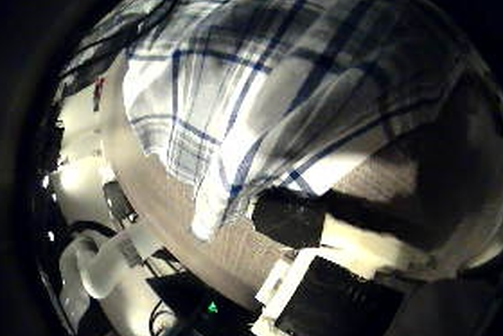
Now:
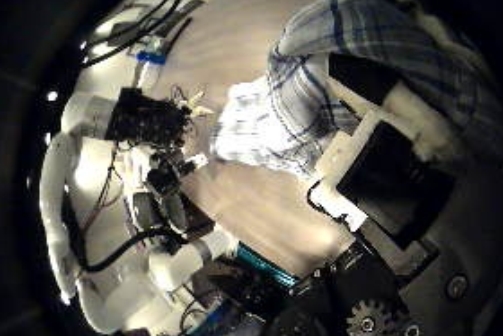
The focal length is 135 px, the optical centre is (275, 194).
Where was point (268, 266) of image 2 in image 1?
hidden
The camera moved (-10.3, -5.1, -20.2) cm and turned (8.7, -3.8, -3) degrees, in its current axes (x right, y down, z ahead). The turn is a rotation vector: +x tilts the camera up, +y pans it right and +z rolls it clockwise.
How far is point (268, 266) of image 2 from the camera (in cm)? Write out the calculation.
In image 1: hidden, so can't triangulate
Estimated depth ~ 47.8 cm
